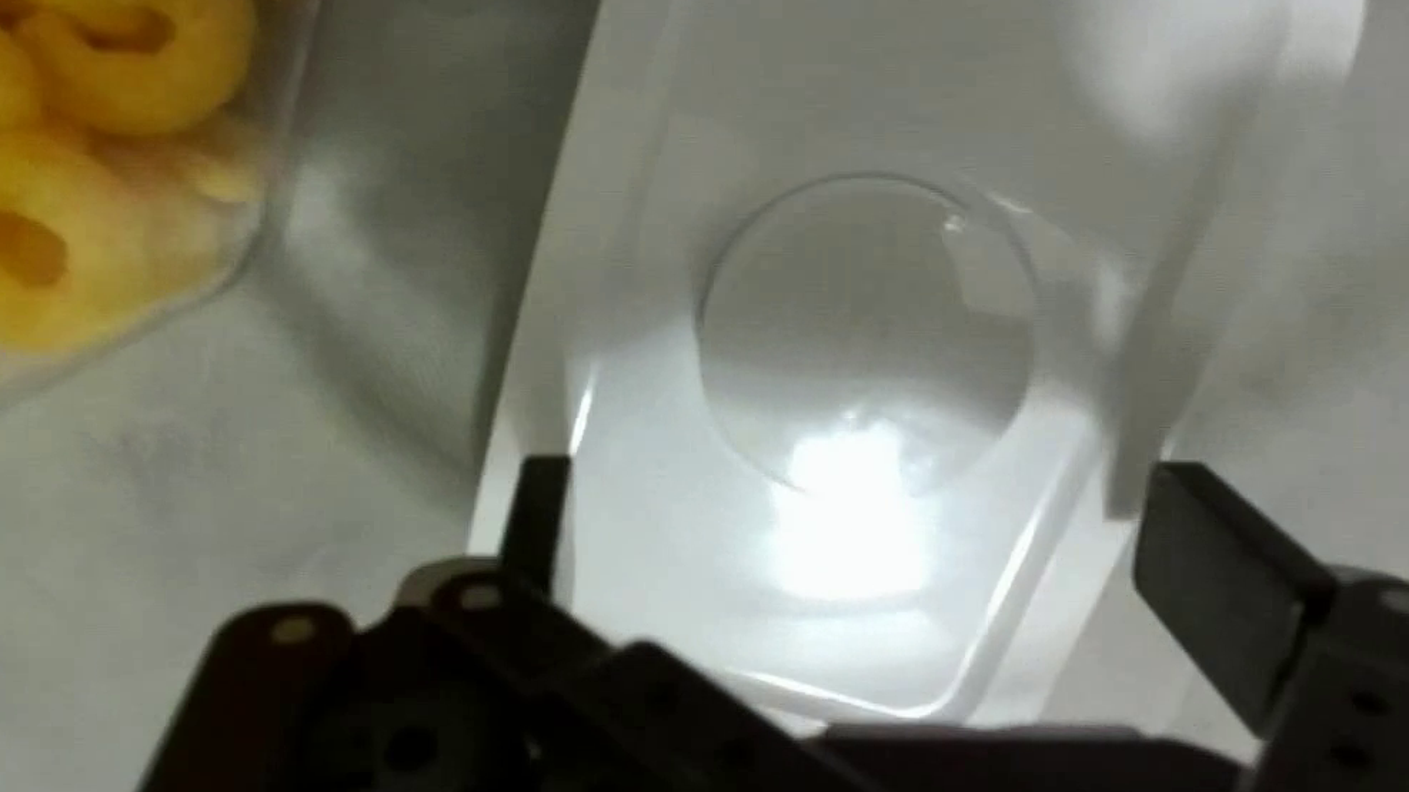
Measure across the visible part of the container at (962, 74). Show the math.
Actual size ≈ 12.3 cm
Opposite edges: (562, 160), (1218, 336)
Apparent size = sqrt((1218 - 562)^2 + (336 - 160)^2) = 679 px
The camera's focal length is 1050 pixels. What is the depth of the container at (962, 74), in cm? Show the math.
Depth = focal length * actual size / apparent size = 1050 * 12.3 / 679 = 19.0 cm
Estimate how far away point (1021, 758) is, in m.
0.093
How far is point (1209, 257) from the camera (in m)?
0.186
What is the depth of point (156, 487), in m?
0.226
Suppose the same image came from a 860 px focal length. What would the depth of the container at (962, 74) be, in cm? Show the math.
Depth = focal length * actual size / apparent size = 860 * 12.3 / 679 = 15.6 cm
